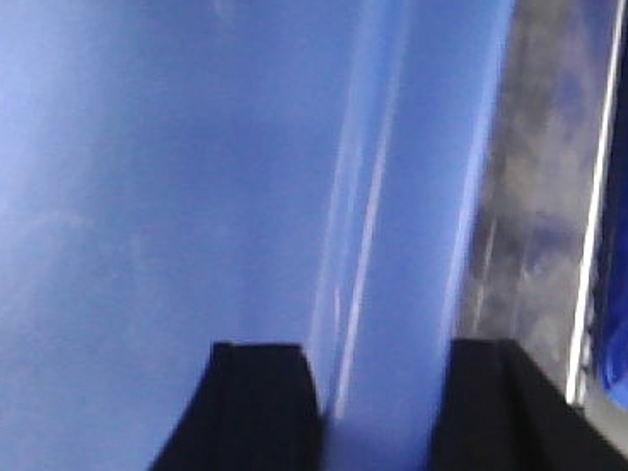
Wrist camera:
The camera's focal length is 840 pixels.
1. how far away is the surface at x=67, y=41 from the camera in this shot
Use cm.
Roughly 19.1 cm.
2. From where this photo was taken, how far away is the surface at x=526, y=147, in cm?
Roughly 24.1 cm from the viewpoint.
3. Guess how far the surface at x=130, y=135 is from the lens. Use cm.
Maybe 18.8 cm.
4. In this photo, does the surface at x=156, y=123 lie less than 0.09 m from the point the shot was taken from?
No.
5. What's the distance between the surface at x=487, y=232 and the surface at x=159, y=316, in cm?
approx 9.4 cm
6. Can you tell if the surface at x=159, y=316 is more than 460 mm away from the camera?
No.
